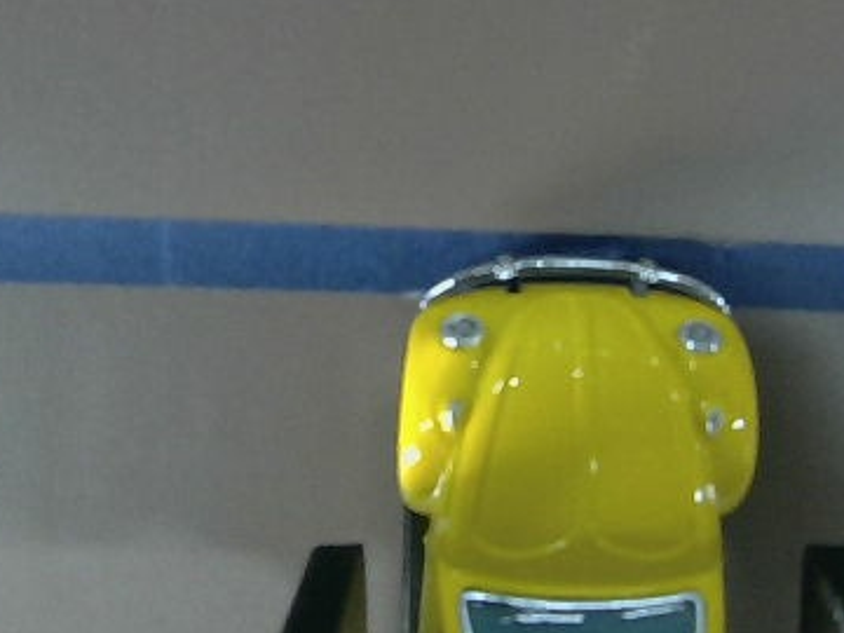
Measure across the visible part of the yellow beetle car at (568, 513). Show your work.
Real span ≈ 4.1 cm
Endpoints: (411, 513), (725, 513)
Span in pixels = 725 − 411 = 314 px
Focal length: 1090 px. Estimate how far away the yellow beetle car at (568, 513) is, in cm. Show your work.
Distance = focal length × real span ÷ span in pixels = 1090 × 4.1 ÷ 314 = 14.2 cm
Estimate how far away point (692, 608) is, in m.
0.133
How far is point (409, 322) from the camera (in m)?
0.161
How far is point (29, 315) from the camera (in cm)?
15.8
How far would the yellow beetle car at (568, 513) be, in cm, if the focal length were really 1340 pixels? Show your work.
Distance = focal length × real span ÷ span in pixels = 1340 × 4.1 ÷ 314 = 17.5 cm
